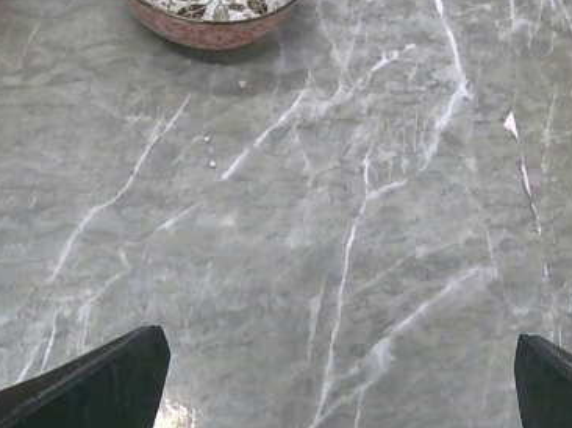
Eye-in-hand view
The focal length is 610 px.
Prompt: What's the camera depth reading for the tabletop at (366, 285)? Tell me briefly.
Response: Its depth is about 13.3 inches.

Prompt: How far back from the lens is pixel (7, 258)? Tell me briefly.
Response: Its depth is about 12.4 inches.

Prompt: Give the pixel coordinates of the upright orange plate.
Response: This image doesn't seem to have an upright orange plate in it.

